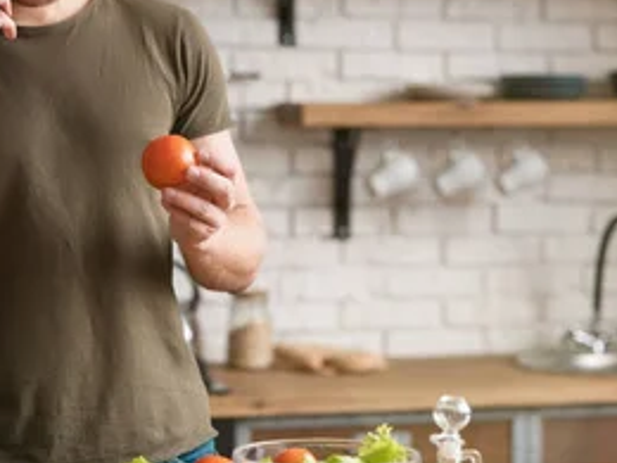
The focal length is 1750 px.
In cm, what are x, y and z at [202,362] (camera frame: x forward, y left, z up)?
(409, 25, -30)

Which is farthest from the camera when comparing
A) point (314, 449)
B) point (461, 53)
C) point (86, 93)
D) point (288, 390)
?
point (461, 53)

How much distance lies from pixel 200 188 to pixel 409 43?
2.45 m

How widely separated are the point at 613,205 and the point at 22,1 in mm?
2631

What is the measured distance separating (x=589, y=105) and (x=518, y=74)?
0.23 m

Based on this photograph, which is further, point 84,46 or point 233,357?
point 233,357

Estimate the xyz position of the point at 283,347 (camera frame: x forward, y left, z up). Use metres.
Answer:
(4.23, 0.06, -0.28)

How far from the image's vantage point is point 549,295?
186 inches

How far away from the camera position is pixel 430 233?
4.61 meters

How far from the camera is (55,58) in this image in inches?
98.0

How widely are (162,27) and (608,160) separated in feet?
7.90

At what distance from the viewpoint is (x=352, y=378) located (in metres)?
4.14

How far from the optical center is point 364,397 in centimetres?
385

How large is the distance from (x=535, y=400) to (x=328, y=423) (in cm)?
48

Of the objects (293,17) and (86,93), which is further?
(293,17)

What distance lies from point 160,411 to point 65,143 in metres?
0.40

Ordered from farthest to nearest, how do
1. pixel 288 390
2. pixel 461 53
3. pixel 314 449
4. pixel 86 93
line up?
pixel 461 53, pixel 288 390, pixel 86 93, pixel 314 449

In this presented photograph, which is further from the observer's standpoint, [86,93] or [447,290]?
[447,290]

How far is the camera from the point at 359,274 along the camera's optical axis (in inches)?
179

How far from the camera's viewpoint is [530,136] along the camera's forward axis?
4.68m

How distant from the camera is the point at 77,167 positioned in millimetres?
2458

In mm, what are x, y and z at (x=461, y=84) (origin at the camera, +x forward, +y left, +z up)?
(4582, -398, 383)

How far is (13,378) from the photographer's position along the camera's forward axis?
2.41 m
